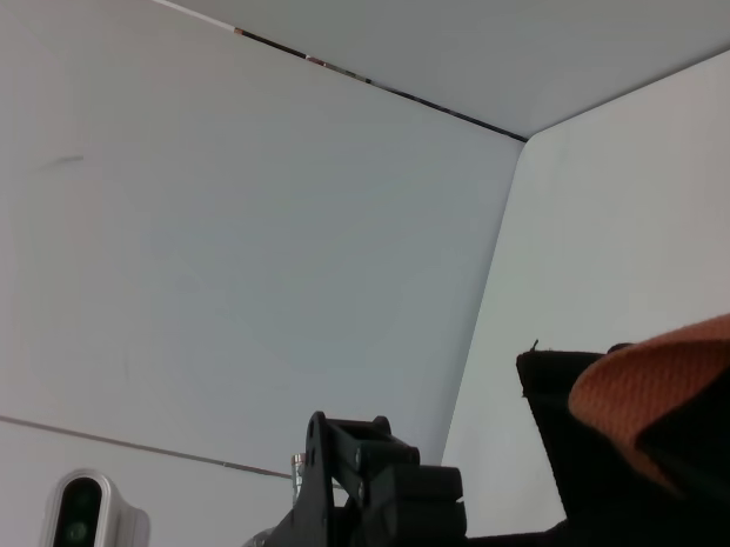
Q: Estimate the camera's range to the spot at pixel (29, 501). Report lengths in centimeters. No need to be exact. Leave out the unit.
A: 65
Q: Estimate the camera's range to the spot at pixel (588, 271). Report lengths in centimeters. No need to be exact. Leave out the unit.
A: 58
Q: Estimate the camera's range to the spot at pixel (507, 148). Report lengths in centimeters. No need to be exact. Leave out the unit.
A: 77
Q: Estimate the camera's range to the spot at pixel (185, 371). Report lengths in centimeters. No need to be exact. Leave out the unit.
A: 69
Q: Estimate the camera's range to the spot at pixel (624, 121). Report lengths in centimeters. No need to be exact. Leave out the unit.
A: 59
